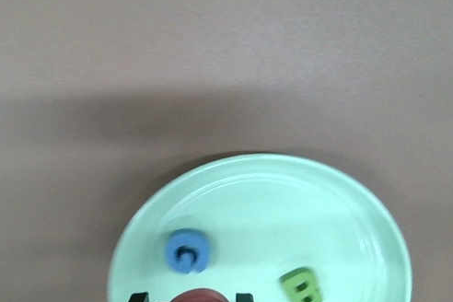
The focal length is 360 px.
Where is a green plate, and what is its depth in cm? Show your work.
Location: (277, 214)
Edge pixels: (126, 227), (410, 273)
Apparent size = √((410 - 126)² + (273 - 227)²) = 288 px
Physical size ≈ 18.2 cm
Depth = focal length · physical size / apparent size = 360 · 18.2 / 288 = 22.8 cm
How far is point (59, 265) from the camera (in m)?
0.256
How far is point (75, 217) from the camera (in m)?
0.246
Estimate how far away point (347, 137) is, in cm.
22.9
